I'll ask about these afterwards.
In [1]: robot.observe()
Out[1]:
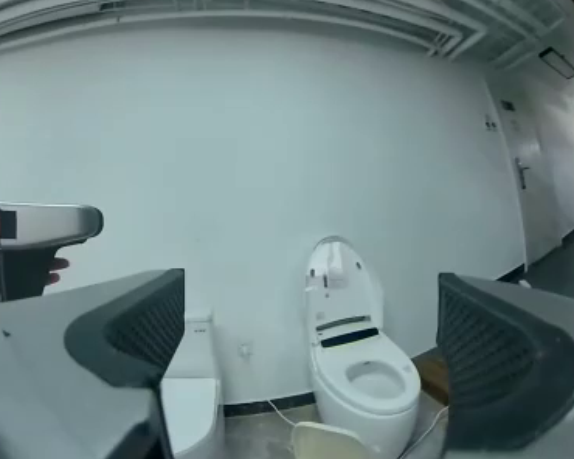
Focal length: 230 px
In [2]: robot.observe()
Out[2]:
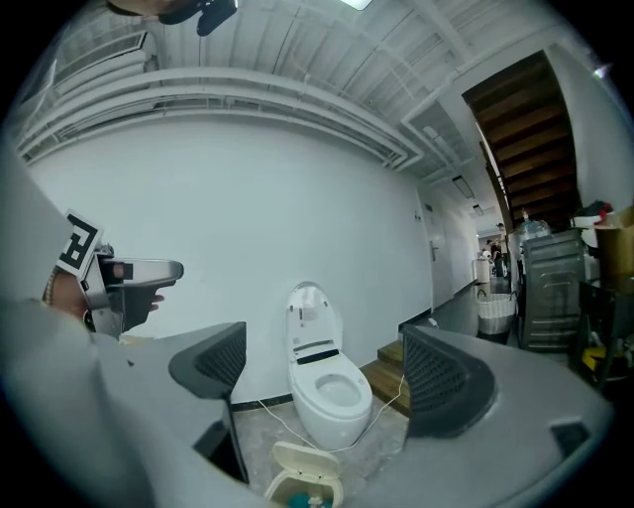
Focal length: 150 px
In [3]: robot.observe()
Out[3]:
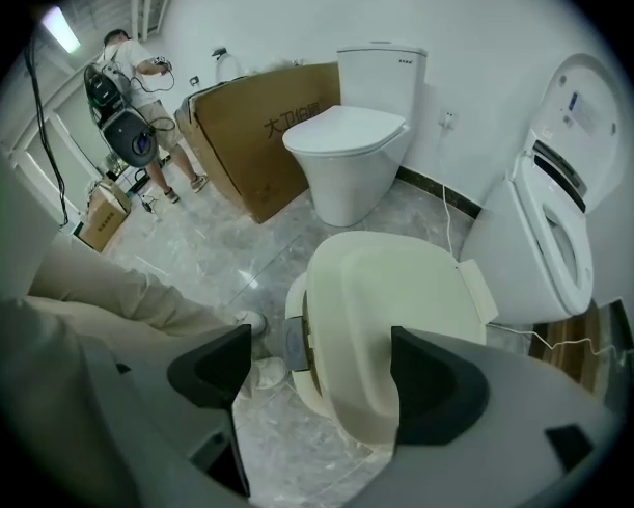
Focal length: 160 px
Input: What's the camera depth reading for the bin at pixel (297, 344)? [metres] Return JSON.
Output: {"estimate_m": 0.17}
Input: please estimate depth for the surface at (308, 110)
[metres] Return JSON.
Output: {"estimate_m": 0.59}
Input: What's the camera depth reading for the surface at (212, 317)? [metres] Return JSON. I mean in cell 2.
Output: {"estimate_m": 0.81}
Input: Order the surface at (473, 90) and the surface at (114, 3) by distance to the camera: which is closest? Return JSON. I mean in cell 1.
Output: {"estimate": "surface at (114, 3)"}
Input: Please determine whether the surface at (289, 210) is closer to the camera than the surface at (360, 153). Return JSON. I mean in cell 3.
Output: {"estimate": false}
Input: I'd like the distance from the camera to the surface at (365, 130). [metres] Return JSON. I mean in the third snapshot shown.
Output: {"estimate_m": 0.41}
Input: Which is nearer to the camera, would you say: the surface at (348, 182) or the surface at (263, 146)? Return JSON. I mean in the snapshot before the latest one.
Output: {"estimate": "surface at (263, 146)"}
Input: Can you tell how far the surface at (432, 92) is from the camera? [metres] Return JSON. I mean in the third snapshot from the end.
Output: {"estimate_m": 1.51}
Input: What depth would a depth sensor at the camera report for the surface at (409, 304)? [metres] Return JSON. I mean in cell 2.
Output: {"estimate_m": 1.64}
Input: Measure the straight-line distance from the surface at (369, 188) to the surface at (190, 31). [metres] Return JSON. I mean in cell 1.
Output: {"estimate_m": 1.63}
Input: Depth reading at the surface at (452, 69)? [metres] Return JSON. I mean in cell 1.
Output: {"estimate_m": 1.58}
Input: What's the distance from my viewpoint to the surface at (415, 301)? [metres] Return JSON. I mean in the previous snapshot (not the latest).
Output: {"estimate_m": 1.71}
